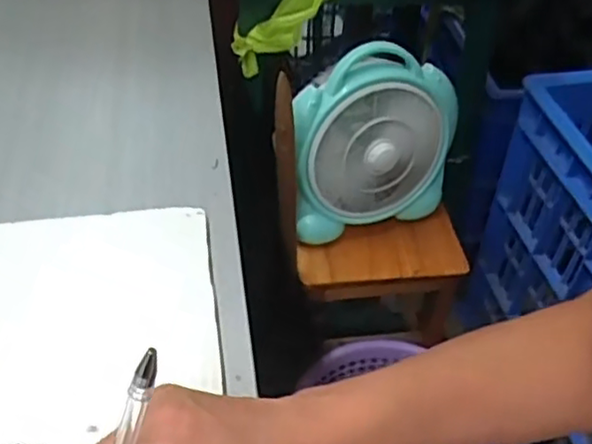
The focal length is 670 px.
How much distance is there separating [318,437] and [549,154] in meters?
0.656

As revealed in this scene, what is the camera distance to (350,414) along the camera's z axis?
0.329m

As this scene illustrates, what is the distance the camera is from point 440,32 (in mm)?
1193

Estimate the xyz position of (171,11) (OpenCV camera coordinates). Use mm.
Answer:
(-126, -213, 676)

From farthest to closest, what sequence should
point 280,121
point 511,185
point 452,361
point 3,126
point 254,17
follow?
point 511,185 → point 254,17 → point 280,121 → point 3,126 → point 452,361

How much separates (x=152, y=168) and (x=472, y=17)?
83.4cm

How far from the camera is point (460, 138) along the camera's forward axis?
1037mm

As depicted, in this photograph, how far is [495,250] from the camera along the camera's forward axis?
3.550ft

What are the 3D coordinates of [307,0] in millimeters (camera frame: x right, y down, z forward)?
(13, -250, 751)

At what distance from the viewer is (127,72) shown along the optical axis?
0.575 m

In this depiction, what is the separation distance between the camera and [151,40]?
61.4cm

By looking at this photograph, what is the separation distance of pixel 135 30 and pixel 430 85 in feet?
1.209

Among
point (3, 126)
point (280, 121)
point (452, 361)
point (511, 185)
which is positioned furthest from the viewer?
point (511, 185)

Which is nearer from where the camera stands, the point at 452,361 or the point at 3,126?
the point at 452,361

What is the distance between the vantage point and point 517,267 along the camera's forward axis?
1003 mm

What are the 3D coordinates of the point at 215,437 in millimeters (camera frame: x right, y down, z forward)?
(-35, 93, 289)

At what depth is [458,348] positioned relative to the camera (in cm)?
38.6

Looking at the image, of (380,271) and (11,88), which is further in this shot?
(380,271)

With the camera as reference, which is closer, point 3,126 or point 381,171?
point 3,126

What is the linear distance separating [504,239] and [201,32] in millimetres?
609

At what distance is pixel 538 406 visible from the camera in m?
0.368

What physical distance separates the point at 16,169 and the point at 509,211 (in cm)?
71.1

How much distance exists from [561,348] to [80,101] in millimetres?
403
